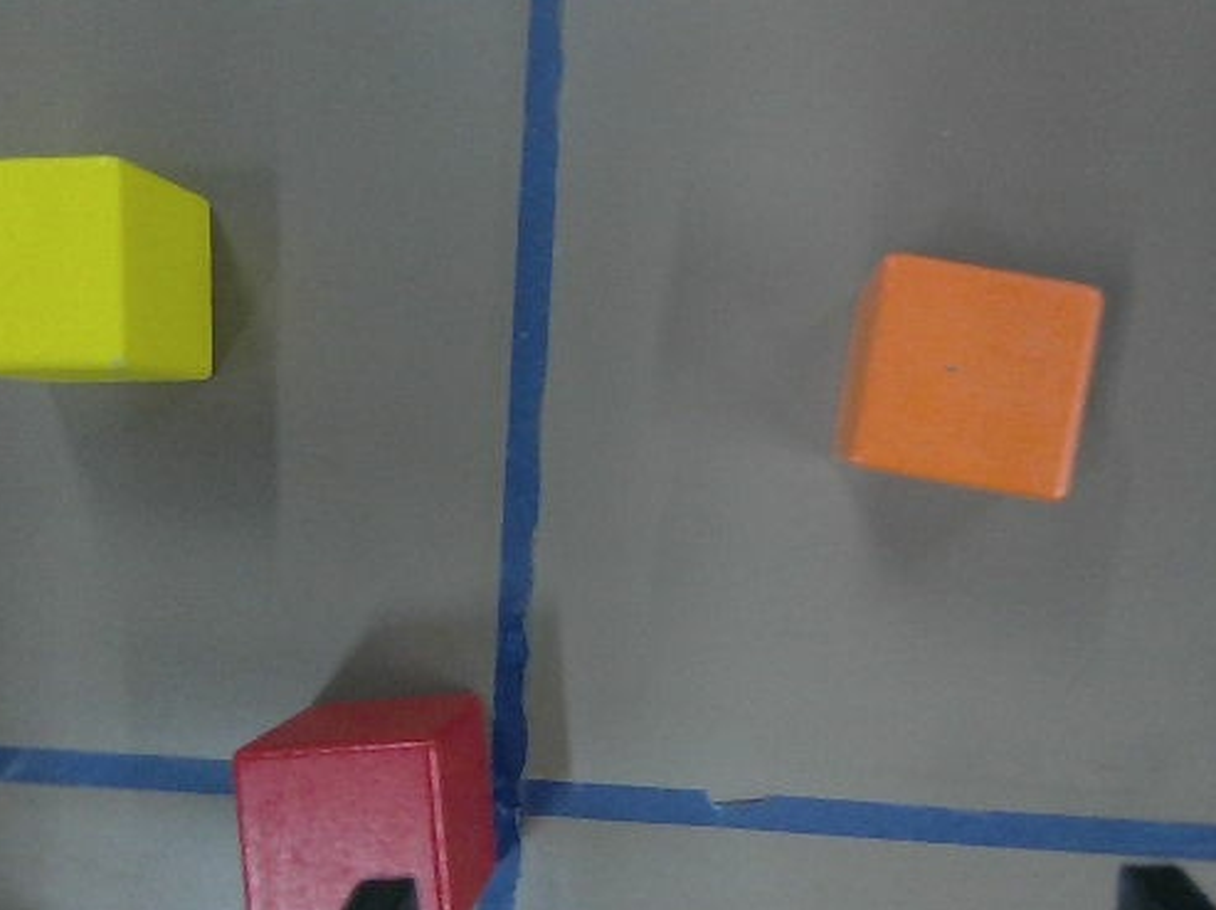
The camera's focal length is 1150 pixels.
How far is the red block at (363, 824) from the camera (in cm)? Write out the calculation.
Actual span ≈ 6.3 cm
Opposite edges: (241, 833), (492, 816)
Apparent span = √((492 - 241)² + (833 - 816)²) = 252 px
Distance from the camera = focal length · actual span / apparent span = 1150 · 6.3 / 252 = 28.8 cm
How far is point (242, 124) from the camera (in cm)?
30.8
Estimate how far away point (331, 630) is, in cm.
31.2
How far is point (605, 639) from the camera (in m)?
0.309
